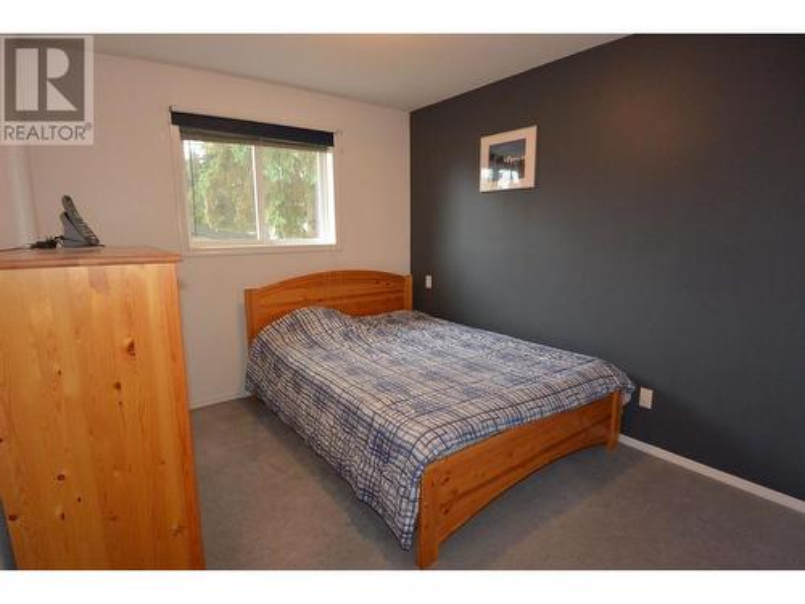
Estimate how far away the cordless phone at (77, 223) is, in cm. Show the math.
Edge pixels: (62, 195), (96, 246)
True size across the view ≈ 24.7 cm
Apparent size = sqrt((96 - 62)^2 + (246 - 195)^2) = 61 px
Focal length ≈ 420 px
Depth = focal length * true size / apparent size = 420 * 24.7 / 61 = 170.1 cm
